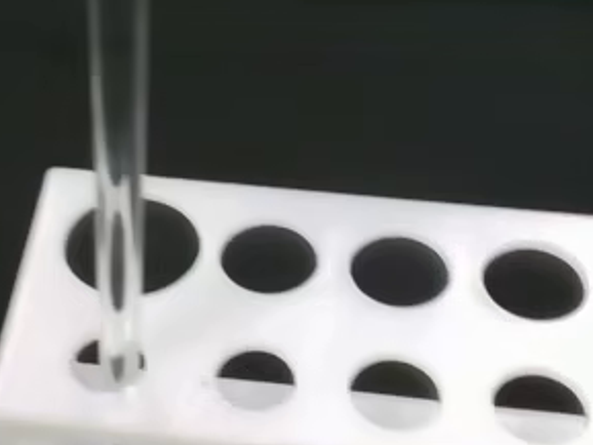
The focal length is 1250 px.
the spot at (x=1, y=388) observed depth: 9.7 inches.
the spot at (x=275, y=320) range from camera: 10.4 inches.
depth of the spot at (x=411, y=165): 16.5 inches.
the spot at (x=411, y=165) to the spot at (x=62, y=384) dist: 7.8 inches.
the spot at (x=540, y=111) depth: 17.3 inches.
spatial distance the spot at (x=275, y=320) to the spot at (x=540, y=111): 8.0 inches.
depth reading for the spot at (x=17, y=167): 16.0 inches.
